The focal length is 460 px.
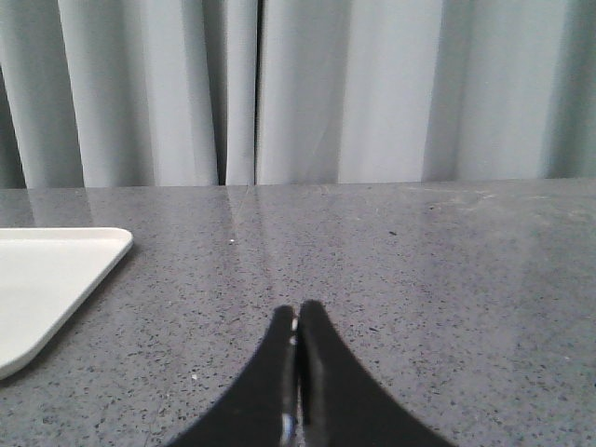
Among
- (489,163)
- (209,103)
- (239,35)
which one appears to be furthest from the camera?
(489,163)

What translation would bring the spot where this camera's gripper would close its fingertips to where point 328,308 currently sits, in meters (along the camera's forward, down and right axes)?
(0.214, 0.037, 0.021)

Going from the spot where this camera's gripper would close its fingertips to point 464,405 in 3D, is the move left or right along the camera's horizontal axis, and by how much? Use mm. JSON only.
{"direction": "right", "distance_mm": 85}

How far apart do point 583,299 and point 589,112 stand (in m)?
0.410

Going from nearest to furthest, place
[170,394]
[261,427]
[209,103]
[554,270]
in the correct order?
[261,427]
[170,394]
[554,270]
[209,103]

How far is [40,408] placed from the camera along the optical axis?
0.242 meters

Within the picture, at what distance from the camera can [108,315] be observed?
0.328 meters

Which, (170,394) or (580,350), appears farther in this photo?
(580,350)

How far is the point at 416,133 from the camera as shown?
0.626 m

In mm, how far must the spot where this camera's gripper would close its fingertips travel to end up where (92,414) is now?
177

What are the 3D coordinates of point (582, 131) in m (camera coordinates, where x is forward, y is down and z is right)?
(0.650, -0.114, 0.404)

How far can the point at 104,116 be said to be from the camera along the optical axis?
2.043 ft

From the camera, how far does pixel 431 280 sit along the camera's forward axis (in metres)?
0.369

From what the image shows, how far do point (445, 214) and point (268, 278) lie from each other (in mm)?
243

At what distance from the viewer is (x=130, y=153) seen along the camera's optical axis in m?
0.661

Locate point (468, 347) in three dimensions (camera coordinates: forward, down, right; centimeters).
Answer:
(28.6, 8.4, 10.7)

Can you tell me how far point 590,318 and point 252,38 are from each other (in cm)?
47.2

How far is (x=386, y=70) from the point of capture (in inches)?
24.15

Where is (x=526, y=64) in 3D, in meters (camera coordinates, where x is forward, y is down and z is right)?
(0.611, -0.196, 0.306)

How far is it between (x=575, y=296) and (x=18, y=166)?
70.5 cm

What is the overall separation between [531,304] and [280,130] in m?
0.386

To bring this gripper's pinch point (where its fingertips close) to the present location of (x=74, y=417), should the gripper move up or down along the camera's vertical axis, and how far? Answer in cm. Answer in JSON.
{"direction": "down", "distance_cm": 7.3}

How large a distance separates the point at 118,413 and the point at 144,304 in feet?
0.360

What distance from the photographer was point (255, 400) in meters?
0.072

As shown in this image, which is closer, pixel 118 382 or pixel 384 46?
pixel 118 382

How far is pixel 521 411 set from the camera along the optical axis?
0.775ft

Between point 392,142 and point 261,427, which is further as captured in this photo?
point 392,142
